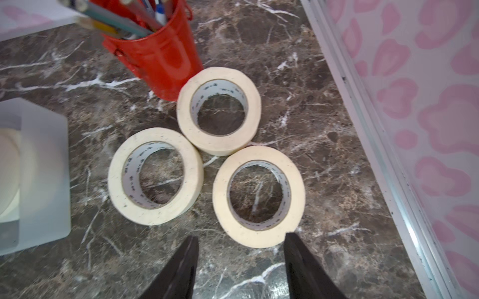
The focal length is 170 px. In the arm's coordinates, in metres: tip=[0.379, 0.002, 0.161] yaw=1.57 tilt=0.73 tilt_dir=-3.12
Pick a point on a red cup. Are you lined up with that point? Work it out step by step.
Red cup: pixel (160, 59)
Spot straight below the gripper: (239, 221)
Error right in the picture: about -0.090 m
Error up in the picture: about 0.165 m
Picture right, in the arm's axes = (cos(yaw), sin(yaw)) = (cos(1.57), sin(1.57)) = (0.001, 1.000)
Picture up, in the arm's axes = (-sin(yaw), cos(yaw)) = (-1.000, 0.001)
Move = error right * picture right + error up * picture up = -0.090 * (0.001, 1.000) + 0.165 * (-1.000, 0.001) = (-0.165, -0.090) m
Target = tip + move = (0.379, 0.002) + (-0.165, -0.090) = (0.214, -0.088) m
Distance to move = sqrt((-0.165)^2 + (-0.090)^2) = 0.188 m
Lined up (within 0.02 m)? 0.188 >= 0.02, so no
